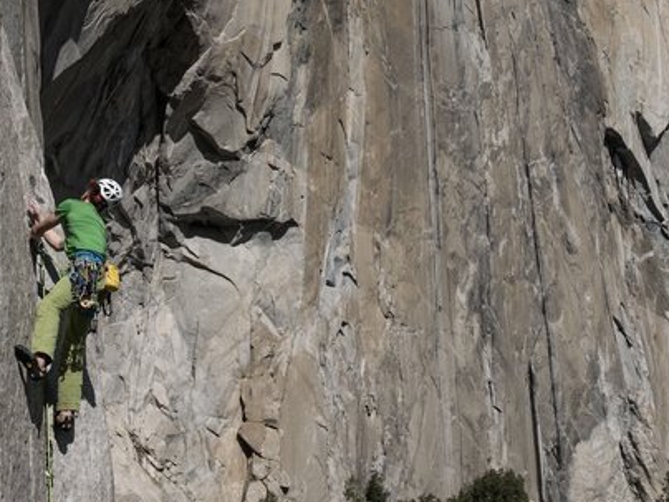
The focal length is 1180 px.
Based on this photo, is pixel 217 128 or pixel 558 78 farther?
pixel 558 78

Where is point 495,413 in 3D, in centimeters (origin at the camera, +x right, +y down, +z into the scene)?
(353, 353, 2572)

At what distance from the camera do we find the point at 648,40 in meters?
36.8

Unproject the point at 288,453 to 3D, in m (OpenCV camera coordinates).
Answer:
(-0.75, 3.37, 19.87)

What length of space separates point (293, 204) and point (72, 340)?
1270 cm

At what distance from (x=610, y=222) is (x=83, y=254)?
2673cm

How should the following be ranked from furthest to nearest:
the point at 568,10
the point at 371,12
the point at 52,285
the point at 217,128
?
the point at 568,10 → the point at 371,12 → the point at 217,128 → the point at 52,285

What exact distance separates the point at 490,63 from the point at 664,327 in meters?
11.3

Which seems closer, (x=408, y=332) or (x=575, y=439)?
(x=408, y=332)

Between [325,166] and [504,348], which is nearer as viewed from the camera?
[325,166]

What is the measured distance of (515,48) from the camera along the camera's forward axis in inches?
1117

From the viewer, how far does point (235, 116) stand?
65.1ft

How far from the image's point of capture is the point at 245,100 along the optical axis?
19912mm

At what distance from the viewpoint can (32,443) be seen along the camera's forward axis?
299 inches

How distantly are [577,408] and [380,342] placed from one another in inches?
317

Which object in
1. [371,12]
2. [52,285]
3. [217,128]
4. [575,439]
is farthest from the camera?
[575,439]

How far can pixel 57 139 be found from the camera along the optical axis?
57.4 feet

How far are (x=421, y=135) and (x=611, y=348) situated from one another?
31.0 feet

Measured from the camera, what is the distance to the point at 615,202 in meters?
34.3

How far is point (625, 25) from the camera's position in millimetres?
36057

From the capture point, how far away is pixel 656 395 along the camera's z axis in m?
32.3

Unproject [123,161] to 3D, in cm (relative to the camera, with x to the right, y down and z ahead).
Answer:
(-340, -145, 1910)

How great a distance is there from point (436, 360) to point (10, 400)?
1697 cm
